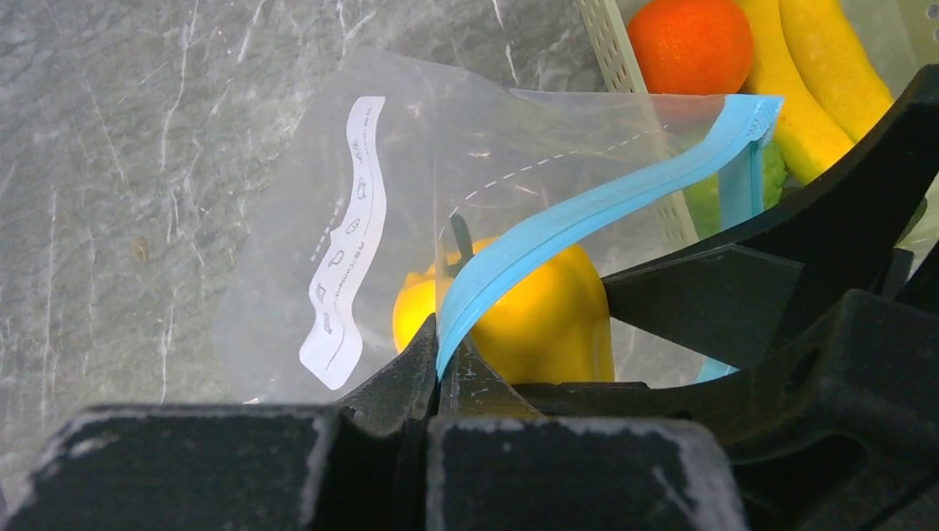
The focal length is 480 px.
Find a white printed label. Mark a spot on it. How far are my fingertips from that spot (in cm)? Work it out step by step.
Where the fingertips would meet: at (448, 324), depth: about 14.9 cm
White printed label: at (330, 351), depth: about 36.1 cm
Ahead = object depth - fingertip depth = 36.1 - 14.9 = 21.2 cm
Right of the fingertips: about -9.8 cm
Down from the fingertips: about 4.5 cm
Straight-line distance = sqrt(ahead^2 + right^2 + down^2) = sqrt(21.2^2 + (-9.8)^2 + 4.5^2) = 23.8 cm
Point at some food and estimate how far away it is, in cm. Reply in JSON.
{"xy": [846, 85], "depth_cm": 28.0}
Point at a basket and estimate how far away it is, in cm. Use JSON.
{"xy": [898, 33], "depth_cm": 31.4}
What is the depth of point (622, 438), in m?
0.03
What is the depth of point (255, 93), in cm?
35.6
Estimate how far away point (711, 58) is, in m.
0.26
